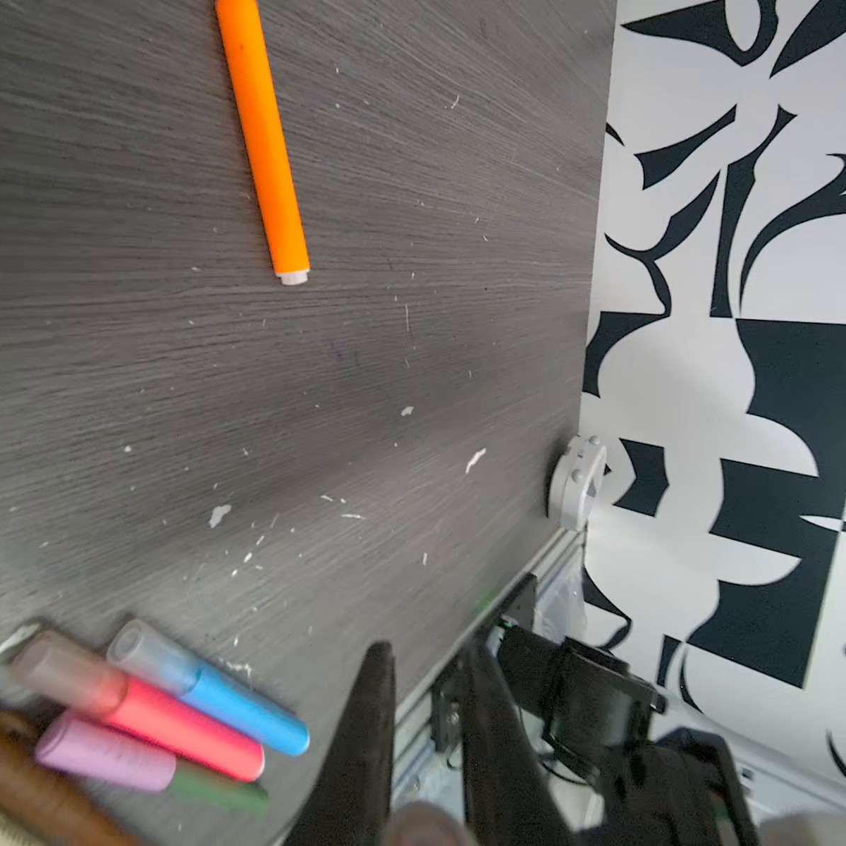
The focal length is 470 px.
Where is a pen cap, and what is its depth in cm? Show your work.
Pixel: (57, 667)
Edges: (22, 650), (122, 700)
Apparent size = sqrt((122 - 22)^2 + (700 - 650)^2) = 112 px
True size: about 3.8 cm
Depth = focal length * true size / apparent size = 470 * 3.8 / 112 = 15.9 cm
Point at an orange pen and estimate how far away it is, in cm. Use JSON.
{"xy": [283, 201], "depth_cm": 19.7}
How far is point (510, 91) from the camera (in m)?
0.366
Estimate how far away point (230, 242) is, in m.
0.196
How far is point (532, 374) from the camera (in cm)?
48.0
